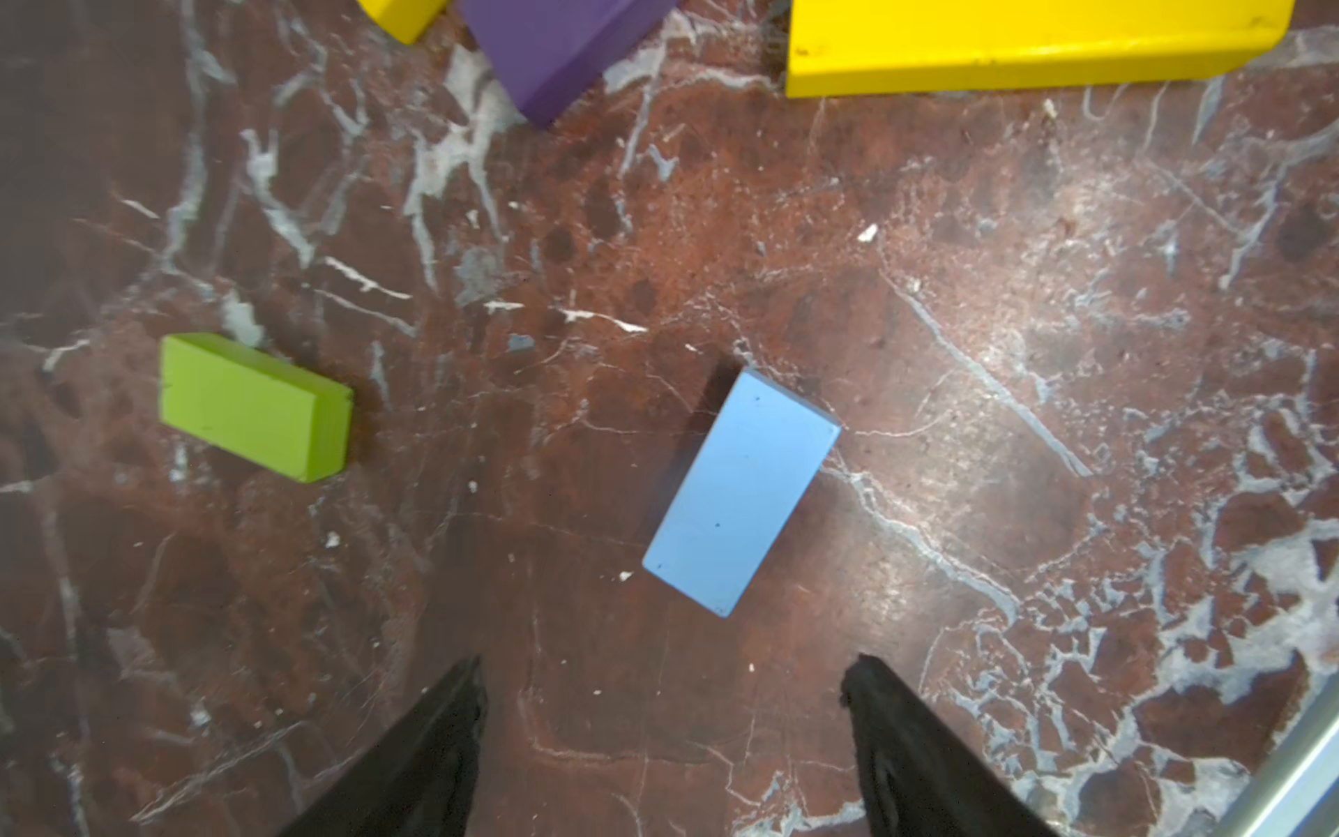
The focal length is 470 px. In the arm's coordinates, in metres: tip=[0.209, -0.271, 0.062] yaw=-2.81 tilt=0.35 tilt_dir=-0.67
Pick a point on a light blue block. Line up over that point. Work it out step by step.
Light blue block: at (743, 492)
Where the gripper would land: (694, 579)
Offset right in the picture: about 0.014 m
Offset up in the picture: about 0.026 m
Picture right, in the arm's axes = (cos(yaw), sin(yaw)) = (cos(-2.81), sin(-2.81)) = (-0.946, -0.326)
Picture up, in the arm's axes = (-sin(yaw), cos(yaw)) = (0.326, -0.946)
Move = offset right * picture right + offset up * picture up = 0.014 * (-0.946, -0.326) + 0.026 * (0.326, -0.946) = (-0.005, -0.029) m
Target = tip + move = (0.209, -0.271) + (-0.005, -0.029) = (0.204, -0.300) m
Distance to move = sqrt((-0.005)^2 + (-0.029)^2) = 0.029 m
Lined up to begin with (within 0.02 m)? 0.029 >= 0.02, so no
